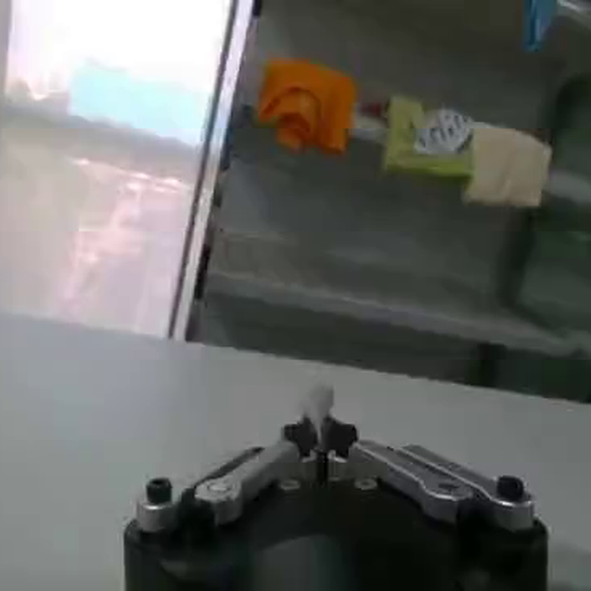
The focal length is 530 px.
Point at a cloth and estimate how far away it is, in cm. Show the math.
Location: (307, 97)
Opposite edges: (261, 98), (351, 113)
Size in the image = sqrt((351 - 261)**2 + (113 - 98)**2) = 91 px
True size ~ 17.6 cm
Depth = focal length * true size / size in the image = 530 * 17.6 / 91 = 102.5 cm
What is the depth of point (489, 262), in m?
1.588
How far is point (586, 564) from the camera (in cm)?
34.1
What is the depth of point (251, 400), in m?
0.443
